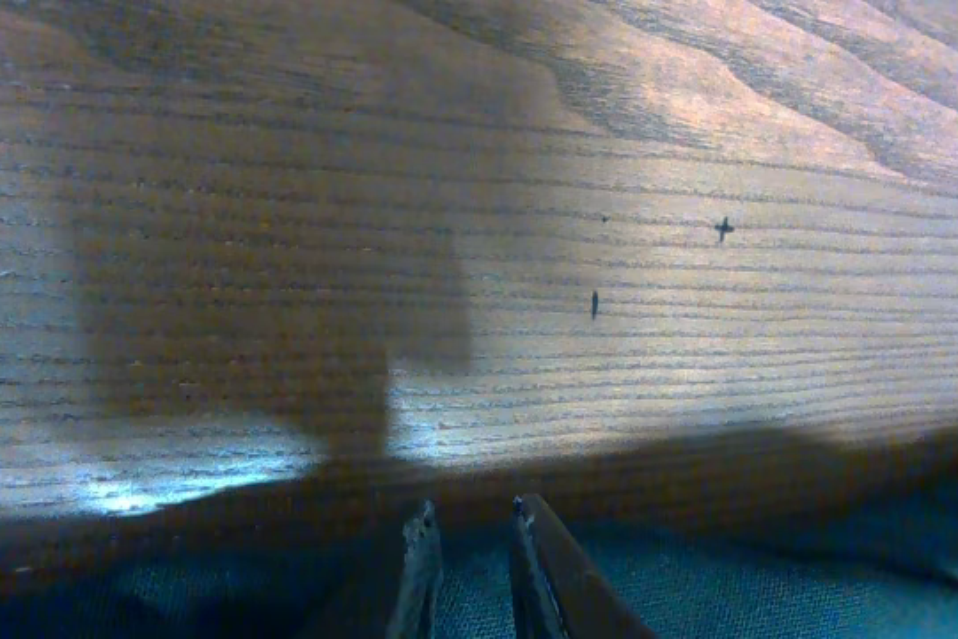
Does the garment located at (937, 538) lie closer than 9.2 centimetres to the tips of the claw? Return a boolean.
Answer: False
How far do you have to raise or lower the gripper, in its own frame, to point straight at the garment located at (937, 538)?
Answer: 6.0 centimetres down
